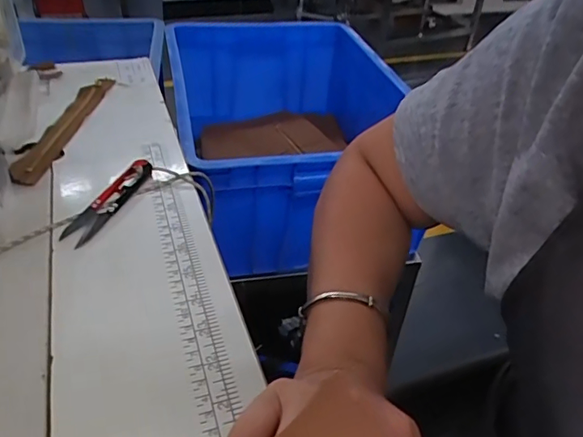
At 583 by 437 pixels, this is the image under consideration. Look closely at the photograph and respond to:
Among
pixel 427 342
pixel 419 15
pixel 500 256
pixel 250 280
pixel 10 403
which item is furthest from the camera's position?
pixel 419 15

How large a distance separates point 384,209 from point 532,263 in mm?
135

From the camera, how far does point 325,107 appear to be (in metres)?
1.087

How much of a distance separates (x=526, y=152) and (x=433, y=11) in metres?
2.689

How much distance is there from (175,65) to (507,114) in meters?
0.596

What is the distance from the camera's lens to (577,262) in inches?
9.58

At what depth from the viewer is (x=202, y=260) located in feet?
1.162

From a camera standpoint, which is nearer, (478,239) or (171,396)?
(171,396)

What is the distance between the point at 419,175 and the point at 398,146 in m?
0.025

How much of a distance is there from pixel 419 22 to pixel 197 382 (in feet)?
8.854

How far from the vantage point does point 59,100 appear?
54.3 centimetres

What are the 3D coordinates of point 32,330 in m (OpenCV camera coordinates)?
(-0.153, 0.066, 0.298)

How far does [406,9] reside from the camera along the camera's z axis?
2.679 metres

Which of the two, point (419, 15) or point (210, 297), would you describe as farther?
point (419, 15)

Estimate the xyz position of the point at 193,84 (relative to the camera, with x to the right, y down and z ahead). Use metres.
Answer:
(-0.171, -0.235, 0.881)

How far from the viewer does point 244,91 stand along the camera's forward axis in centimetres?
103.1

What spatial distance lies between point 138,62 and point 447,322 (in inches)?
35.55

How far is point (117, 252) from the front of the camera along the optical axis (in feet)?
1.164

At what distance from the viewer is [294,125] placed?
0.909 m

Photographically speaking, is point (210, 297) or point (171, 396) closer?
point (171, 396)

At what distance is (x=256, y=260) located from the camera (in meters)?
0.694

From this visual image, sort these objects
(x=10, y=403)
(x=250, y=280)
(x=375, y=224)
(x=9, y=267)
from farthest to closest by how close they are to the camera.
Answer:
(x=250, y=280) → (x=375, y=224) → (x=9, y=267) → (x=10, y=403)

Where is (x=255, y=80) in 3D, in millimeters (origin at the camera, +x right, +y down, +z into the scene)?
(-73, -281, 1026)
